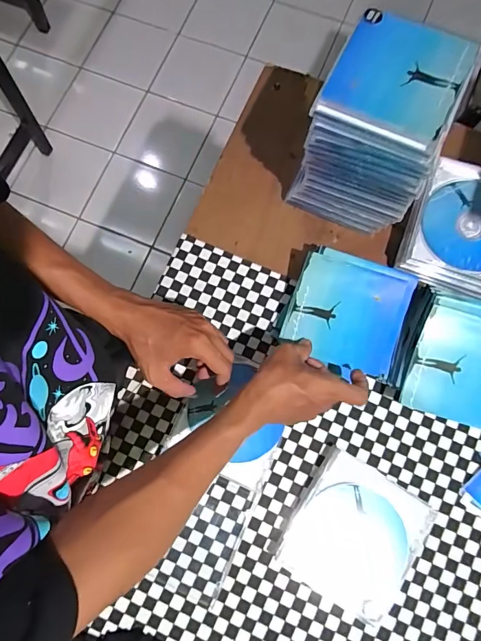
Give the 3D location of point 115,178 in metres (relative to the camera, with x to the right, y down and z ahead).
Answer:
(-0.531, -0.583, 1.575)

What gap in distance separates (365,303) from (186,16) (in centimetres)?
186.0

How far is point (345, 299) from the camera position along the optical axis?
1.578ft

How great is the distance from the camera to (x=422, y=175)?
41.6 cm

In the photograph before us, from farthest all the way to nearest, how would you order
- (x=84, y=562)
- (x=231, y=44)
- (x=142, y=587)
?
1. (x=231, y=44)
2. (x=142, y=587)
3. (x=84, y=562)

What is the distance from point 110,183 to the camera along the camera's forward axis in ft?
5.184

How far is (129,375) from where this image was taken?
0.458m

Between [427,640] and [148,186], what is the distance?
1661 millimetres

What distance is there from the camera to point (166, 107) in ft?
5.302

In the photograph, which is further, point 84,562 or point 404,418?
point 404,418

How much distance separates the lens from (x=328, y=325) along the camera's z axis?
1.571ft

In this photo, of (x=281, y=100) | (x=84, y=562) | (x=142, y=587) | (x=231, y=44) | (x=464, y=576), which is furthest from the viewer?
(x=231, y=44)

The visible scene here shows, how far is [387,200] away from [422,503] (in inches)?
13.56

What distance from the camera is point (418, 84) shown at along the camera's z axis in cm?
41.4

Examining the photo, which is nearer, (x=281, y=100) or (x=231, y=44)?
(x=281, y=100)

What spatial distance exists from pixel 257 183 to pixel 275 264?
4.67 inches

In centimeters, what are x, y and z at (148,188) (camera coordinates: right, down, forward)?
(-41.5, -57.0, 167.1)

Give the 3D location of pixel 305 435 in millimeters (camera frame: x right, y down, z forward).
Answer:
(74, 139, 462)

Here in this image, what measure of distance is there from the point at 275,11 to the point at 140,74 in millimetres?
633

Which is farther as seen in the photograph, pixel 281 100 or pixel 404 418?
pixel 281 100

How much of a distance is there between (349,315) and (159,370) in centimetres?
24.1

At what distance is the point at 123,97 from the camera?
1.671 m

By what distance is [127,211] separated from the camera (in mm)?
1723
